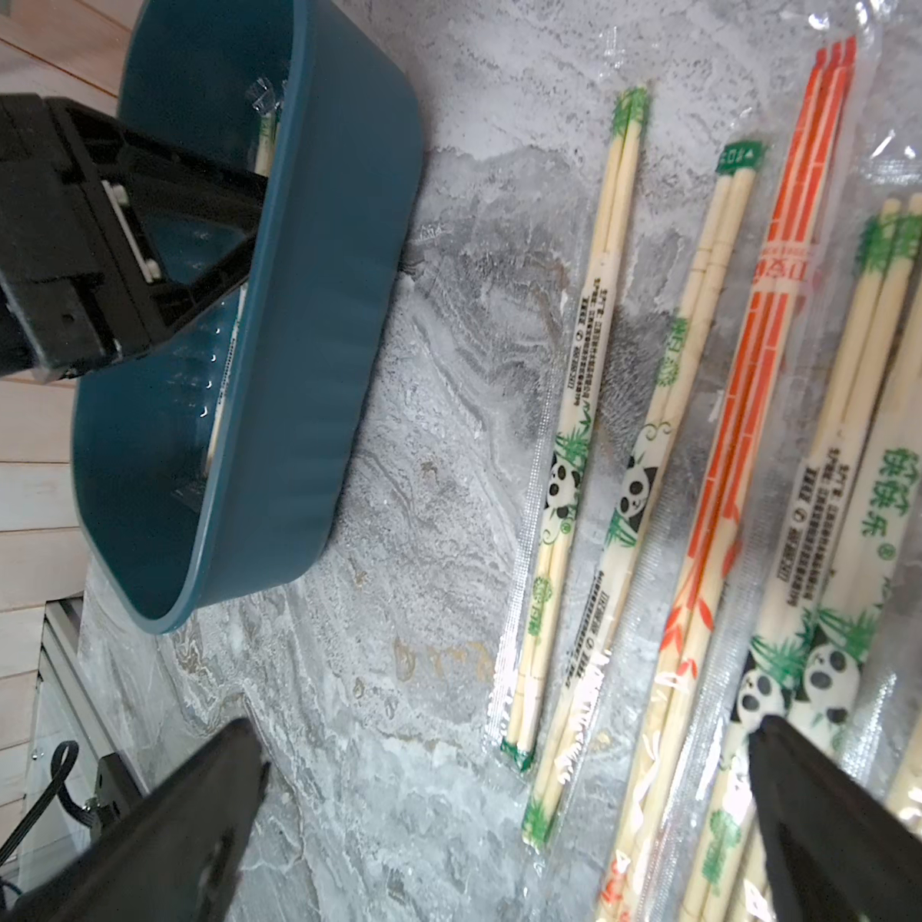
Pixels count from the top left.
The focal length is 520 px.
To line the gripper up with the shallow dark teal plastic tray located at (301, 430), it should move 8.1cm to the left and 0.8cm up.
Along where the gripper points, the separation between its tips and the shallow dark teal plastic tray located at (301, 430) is 11.6cm.
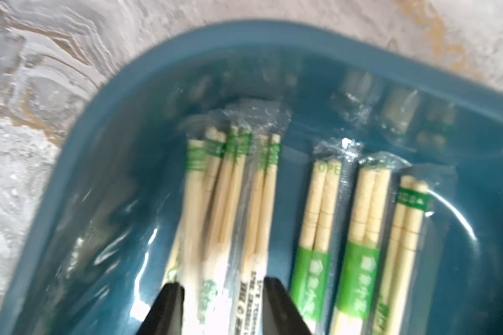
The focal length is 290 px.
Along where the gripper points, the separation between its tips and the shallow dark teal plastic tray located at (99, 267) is 1.7cm.
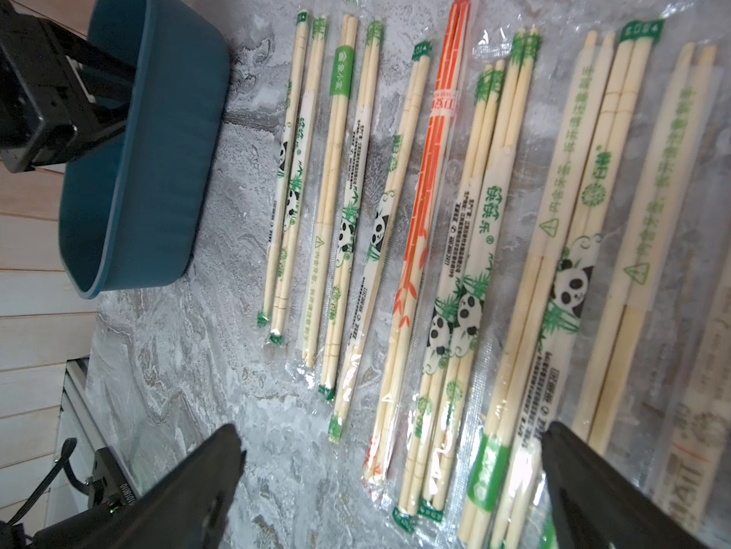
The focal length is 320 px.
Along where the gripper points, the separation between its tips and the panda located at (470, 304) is 5.5cm.
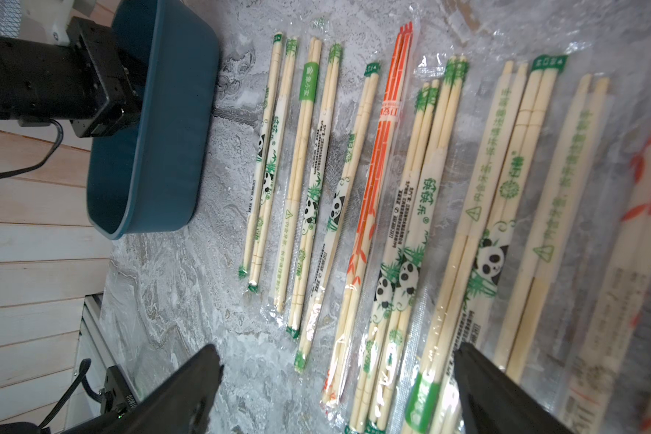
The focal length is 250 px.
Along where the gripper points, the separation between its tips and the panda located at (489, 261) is 3.5cm.
